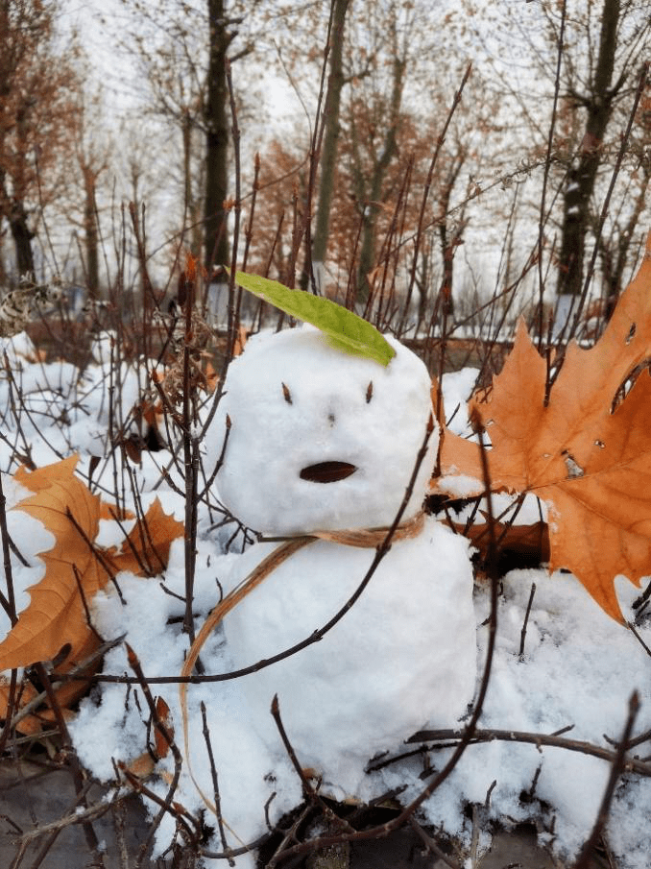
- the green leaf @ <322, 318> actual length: 3.4 in.
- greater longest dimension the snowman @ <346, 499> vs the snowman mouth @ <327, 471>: The snowman.
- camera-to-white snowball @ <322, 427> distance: 12.4 in.
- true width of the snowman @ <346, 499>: 4.4 in.
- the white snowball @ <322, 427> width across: 4.3 in.
